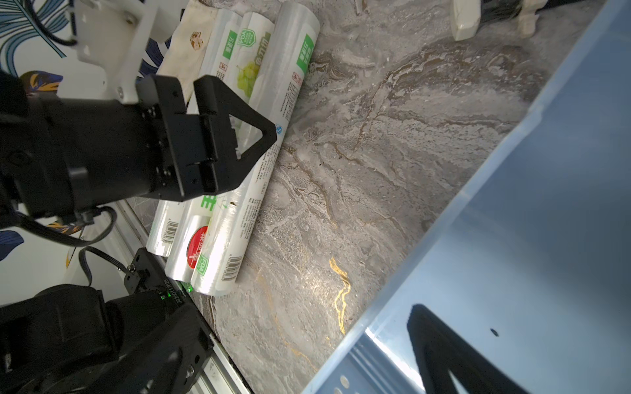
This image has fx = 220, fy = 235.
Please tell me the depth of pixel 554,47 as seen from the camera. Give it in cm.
Around 16.8 centimeters.
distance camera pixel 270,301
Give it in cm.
Depth: 24.8 centimeters.
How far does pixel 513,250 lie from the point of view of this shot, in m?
About 0.165 meters.
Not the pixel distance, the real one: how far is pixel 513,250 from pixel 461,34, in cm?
17.3 centimeters or so.
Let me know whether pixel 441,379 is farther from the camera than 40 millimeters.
yes
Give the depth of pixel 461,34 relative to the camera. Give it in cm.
It's about 19.2 centimeters away.
